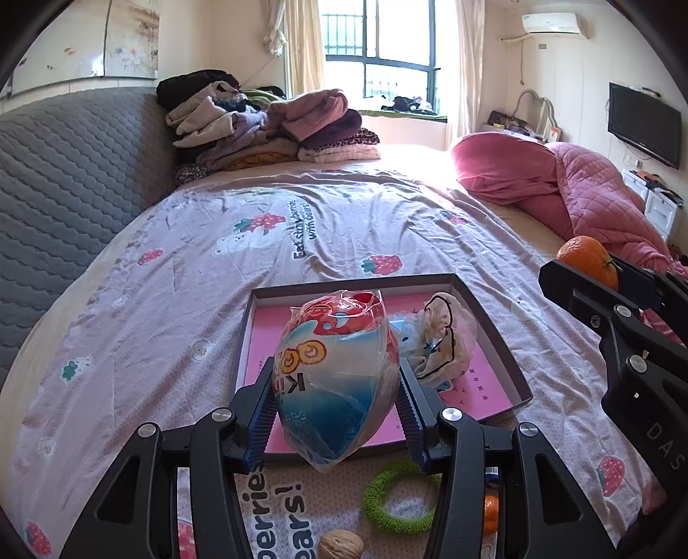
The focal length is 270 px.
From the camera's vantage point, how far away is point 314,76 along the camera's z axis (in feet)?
5.923

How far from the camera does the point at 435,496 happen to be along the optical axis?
0.166 meters

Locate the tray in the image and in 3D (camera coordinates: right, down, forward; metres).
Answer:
(503, 344), at (0.191, 0.058, 0.265)

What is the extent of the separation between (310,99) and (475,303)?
108.7cm

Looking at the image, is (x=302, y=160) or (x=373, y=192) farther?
(x=302, y=160)

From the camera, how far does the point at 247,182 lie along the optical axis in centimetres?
77.6

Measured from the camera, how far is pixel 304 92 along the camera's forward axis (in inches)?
73.50

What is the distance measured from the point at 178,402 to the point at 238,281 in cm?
22.2

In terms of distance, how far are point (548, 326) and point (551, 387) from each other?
0.120m

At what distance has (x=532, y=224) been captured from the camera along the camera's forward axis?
61.1 centimetres

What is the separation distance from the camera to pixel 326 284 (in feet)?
1.190

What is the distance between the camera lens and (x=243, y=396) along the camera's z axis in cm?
8.6

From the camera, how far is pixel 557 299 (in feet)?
0.295

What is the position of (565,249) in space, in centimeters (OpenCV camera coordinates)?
(10.5, -2.1, 9.0)

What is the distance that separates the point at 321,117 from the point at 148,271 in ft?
3.019

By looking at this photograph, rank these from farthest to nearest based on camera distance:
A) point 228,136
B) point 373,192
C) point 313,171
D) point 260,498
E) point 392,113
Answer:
point 392,113
point 228,136
point 313,171
point 373,192
point 260,498

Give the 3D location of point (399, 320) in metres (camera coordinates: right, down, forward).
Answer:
(0.077, 0.034, 0.338)

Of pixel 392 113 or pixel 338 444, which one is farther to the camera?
pixel 392 113

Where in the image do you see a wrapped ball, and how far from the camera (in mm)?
(338, 378), 78 mm
